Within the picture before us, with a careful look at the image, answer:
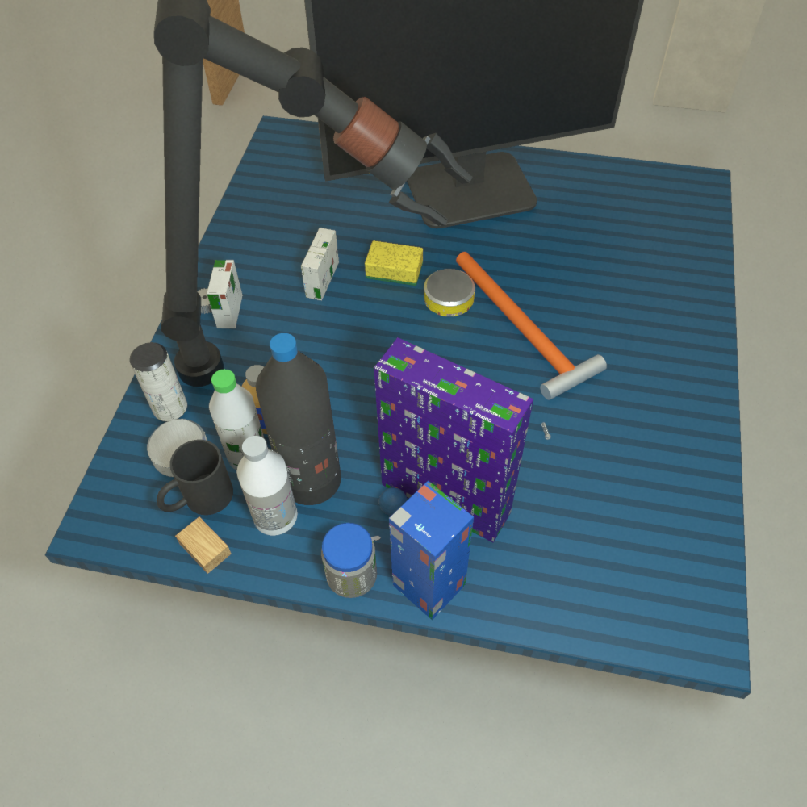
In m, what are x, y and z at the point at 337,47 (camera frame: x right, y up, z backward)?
(-0.100, 0.544, -1.246)

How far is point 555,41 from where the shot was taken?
133.9 cm

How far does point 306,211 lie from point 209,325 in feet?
1.03

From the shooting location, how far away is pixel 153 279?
262.2 centimetres

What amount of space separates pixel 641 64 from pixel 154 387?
2.81m

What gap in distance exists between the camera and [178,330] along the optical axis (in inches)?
46.72

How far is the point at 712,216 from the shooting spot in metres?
1.50

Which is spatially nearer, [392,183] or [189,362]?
[392,183]

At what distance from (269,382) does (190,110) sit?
0.32 meters

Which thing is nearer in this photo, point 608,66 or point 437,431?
point 437,431

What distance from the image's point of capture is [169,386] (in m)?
1.19

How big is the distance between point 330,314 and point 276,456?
15.73 inches

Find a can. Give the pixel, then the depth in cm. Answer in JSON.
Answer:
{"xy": [158, 381], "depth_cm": 117.2}

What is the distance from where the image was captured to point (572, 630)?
1058 millimetres

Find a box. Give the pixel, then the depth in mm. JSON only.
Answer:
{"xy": [449, 432], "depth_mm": 975}

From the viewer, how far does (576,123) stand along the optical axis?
148.8 cm

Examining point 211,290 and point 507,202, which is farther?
point 507,202

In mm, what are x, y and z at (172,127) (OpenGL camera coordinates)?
(-262, 314, -926)

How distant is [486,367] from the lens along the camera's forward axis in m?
1.31
